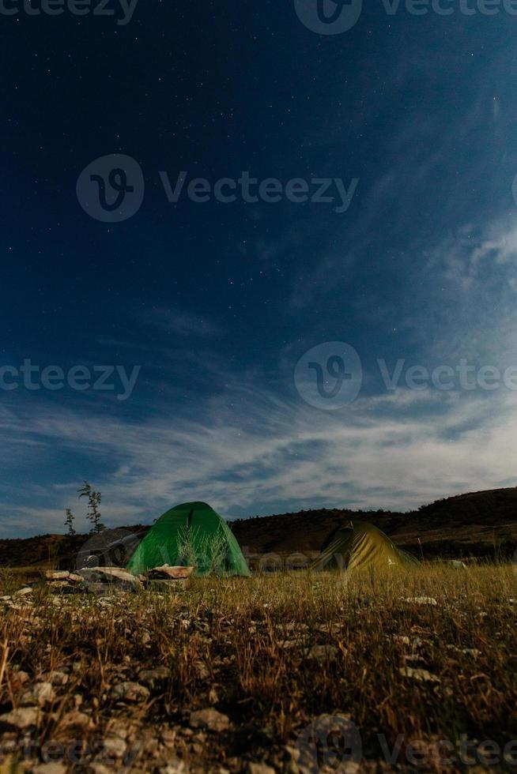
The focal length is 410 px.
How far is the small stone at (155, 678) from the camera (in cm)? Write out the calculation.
Endpoints: (138, 681), (169, 675)
Actual size ≈ 21.4 cm
Size in the image = sqrt((169 - 138)^2 + (681 - 675)^2) = 32 px
Distance from the camera = focal length * actual size / size in the image = 410 * 21.4 / 32 = 274.2 cm
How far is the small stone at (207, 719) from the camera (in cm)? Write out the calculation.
Endpoints: (189, 716), (230, 724)
Actual size ≈ 24.5 cm
Size in the image = sqrt((230 - 189)^2 + (724 - 716)^2) = 42 px
Distance from the camera = focal length * actual size / size in the image = 410 * 24.5 / 42 = 239.2 cm
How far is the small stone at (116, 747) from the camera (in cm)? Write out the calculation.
Endpoints: (102, 747), (127, 747)
Actual size ≈ 12.5 cm
Size in the image = 127 - 102 = 25 px
Distance from the camera = focal length * actual size / size in the image = 410 * 12.5 / 25 = 205.0 cm
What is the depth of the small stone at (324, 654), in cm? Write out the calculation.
Endpoints: (306, 655), (338, 653)
Actual size ≈ 24.0 cm
Size in the image = sqrt((338 - 306)^2 + (655 - 653)^2) = 32 px
Distance from the camera = focal length * actual size / size in the image = 410 * 24.0 / 32 = 307.5 cm
